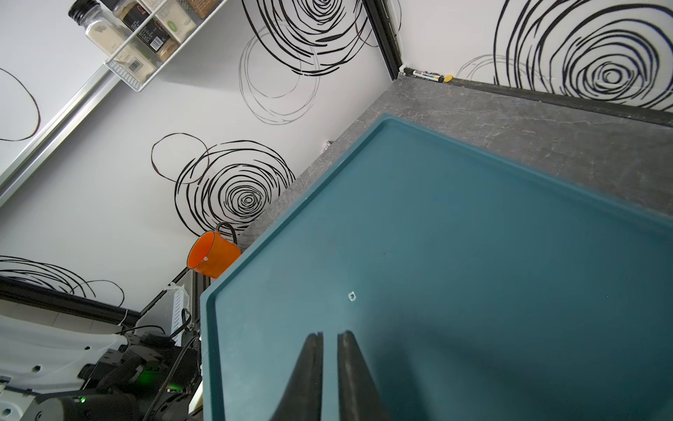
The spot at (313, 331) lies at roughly 125 millimetres from the camera.
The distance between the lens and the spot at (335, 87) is 626 millimetres.
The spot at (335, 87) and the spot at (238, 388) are 638 millimetres apart.
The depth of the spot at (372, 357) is 105 millimetres.
